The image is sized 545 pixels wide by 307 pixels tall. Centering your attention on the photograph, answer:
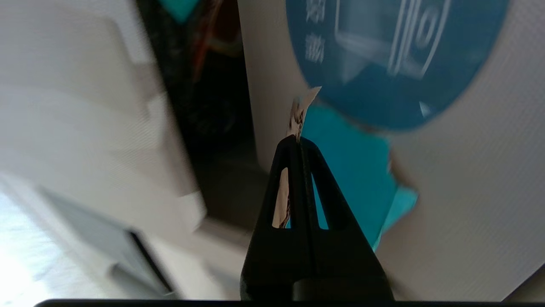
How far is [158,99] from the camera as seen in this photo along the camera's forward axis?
140mm

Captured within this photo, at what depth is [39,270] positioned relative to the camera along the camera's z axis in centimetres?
65.3

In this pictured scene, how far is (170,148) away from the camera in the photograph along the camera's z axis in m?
0.170

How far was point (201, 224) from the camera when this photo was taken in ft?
0.704

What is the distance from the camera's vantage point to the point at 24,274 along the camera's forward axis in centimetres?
62.2

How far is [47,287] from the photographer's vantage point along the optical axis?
673 mm

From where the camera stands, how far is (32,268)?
2.091ft

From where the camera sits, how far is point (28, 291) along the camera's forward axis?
2.094ft

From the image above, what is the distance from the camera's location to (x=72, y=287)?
728mm
